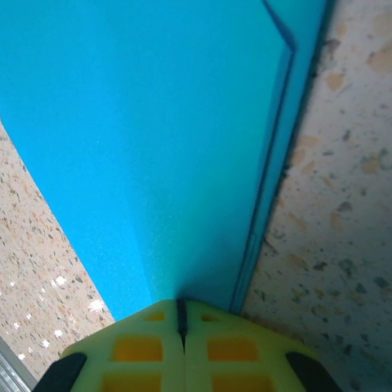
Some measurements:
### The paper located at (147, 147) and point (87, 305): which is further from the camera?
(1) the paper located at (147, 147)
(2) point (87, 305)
2

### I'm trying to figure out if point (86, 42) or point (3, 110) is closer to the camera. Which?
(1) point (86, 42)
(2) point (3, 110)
1

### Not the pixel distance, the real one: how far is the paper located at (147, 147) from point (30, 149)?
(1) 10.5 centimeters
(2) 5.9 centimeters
2

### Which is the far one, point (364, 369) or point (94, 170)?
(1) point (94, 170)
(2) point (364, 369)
1

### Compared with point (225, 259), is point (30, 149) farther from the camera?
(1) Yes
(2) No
1

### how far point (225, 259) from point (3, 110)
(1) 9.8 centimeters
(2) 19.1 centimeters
1

